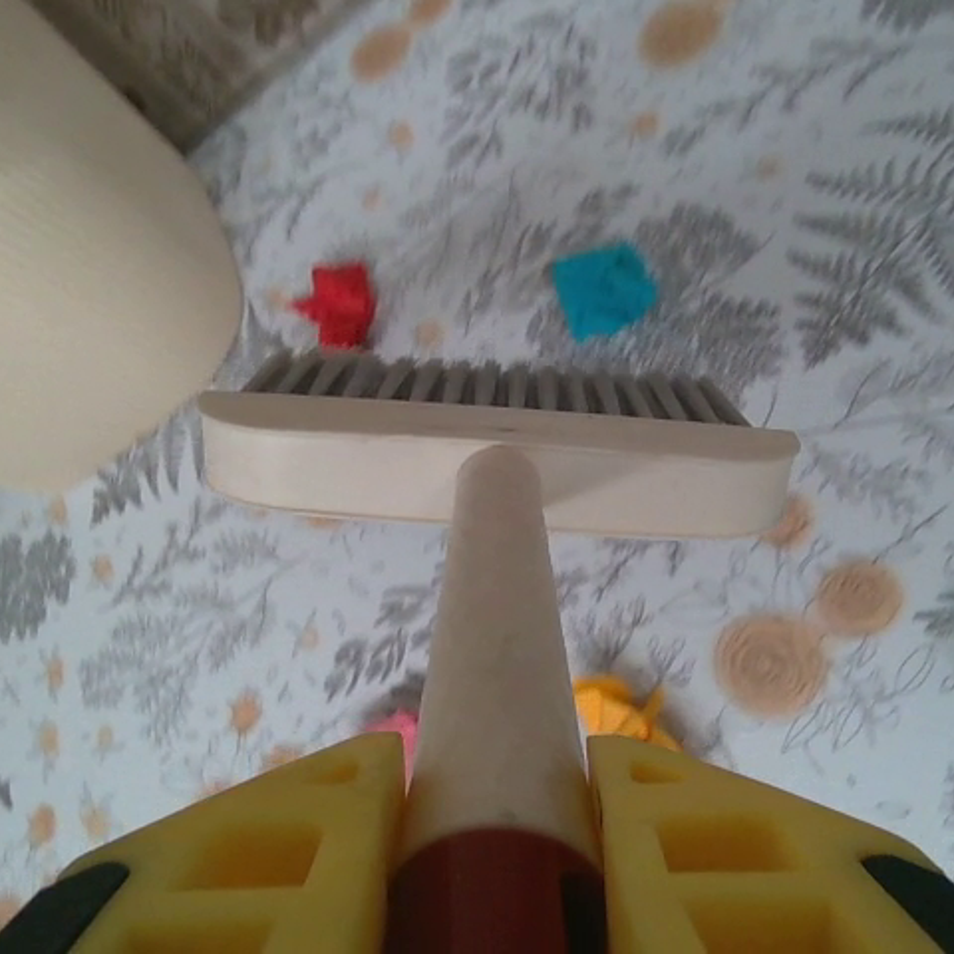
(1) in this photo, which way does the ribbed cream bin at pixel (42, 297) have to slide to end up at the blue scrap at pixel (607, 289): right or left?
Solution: right
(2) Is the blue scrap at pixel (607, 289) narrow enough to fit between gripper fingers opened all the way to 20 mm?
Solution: No.
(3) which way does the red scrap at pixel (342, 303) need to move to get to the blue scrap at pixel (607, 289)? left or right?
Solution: right
